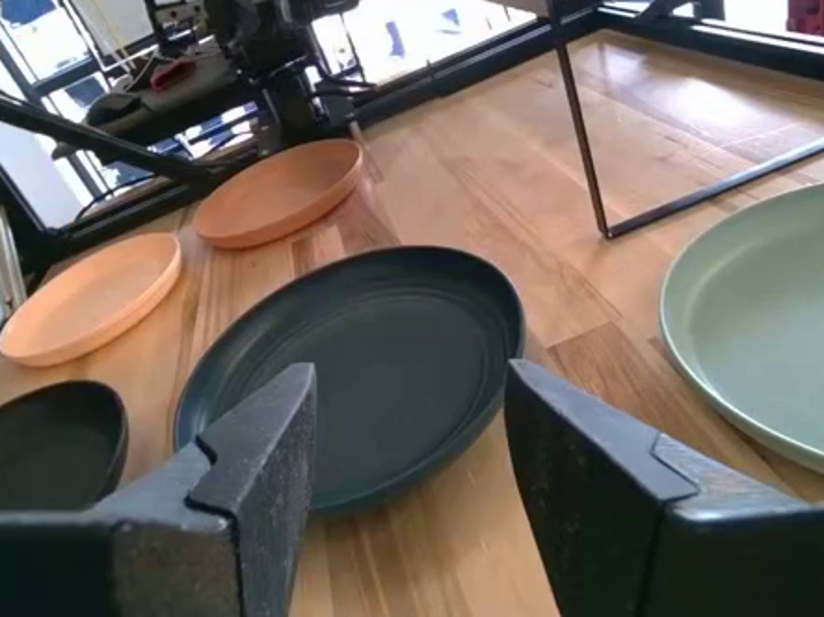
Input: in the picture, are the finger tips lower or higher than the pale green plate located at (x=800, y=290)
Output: lower
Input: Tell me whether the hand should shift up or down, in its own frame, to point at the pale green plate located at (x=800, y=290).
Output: down
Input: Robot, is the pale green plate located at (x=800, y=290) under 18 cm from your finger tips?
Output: no
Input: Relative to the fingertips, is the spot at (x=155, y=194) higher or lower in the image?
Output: higher
